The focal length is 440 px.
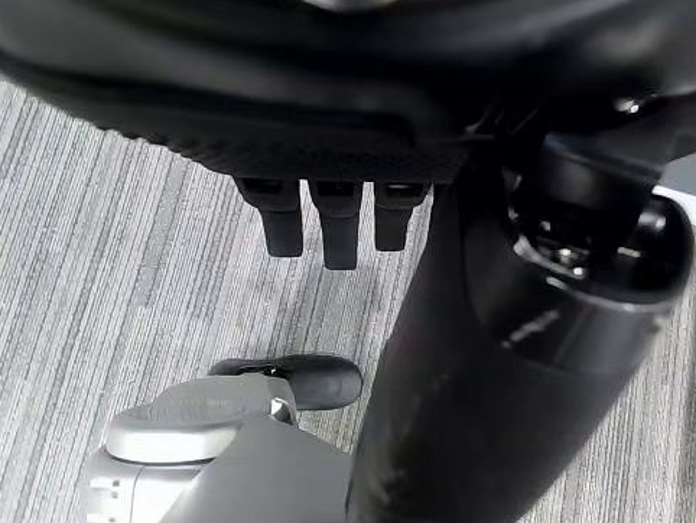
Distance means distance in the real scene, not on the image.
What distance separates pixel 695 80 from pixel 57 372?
673 millimetres

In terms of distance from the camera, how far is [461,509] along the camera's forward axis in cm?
9.1

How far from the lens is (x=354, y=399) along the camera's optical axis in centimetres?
58.5

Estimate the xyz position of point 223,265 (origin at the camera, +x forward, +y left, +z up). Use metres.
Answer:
(0.608, 0.165, -0.005)

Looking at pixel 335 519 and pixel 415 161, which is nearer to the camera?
pixel 415 161

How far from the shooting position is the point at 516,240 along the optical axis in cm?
6.4

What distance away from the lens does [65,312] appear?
1.911 feet

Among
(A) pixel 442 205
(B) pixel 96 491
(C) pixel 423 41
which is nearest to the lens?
(C) pixel 423 41

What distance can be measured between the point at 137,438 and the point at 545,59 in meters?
0.27

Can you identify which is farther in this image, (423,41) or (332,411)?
(332,411)

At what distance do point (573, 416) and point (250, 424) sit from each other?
212 mm

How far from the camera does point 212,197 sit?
2.022ft

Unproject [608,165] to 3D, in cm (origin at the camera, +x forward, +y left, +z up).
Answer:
(6.0, -3.7, 1.4)

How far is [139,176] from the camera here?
1.997 feet

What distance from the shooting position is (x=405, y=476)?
9.3 centimetres

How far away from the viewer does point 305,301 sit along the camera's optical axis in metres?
0.61

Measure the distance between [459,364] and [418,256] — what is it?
0.57 metres

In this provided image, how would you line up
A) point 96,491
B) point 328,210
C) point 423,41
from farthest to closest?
point 96,491
point 328,210
point 423,41

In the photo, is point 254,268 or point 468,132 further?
point 254,268

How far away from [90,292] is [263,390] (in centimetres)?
37.0

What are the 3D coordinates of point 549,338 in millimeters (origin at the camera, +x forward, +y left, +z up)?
(66, -32, -12)

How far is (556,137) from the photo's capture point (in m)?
0.06

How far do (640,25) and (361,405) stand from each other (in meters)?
0.60
